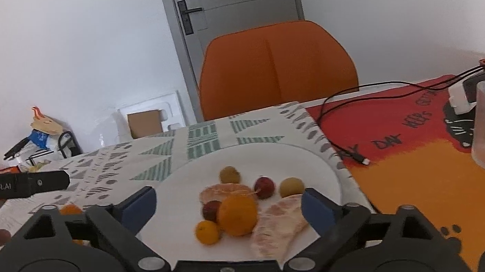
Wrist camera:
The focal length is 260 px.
Prompt: Looking at the picture, what's the actual width of the small kumquat-like fruit at <207, 232>?
Response: The breadth of the small kumquat-like fruit at <207, 232> is about 2.5 cm.

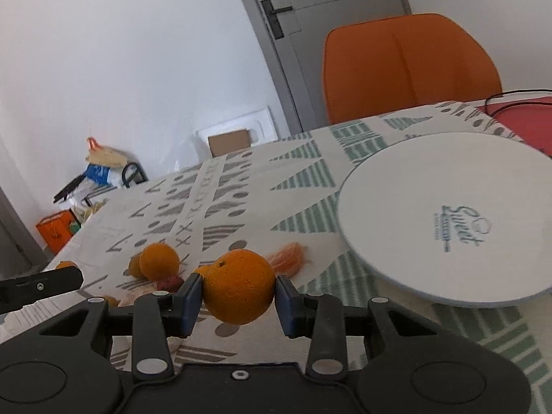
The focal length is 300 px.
Prompt: Looking at the picture, what's the actual width of the large orange at <239, 286>?
Response: The breadth of the large orange at <239, 286> is about 3.3 cm.

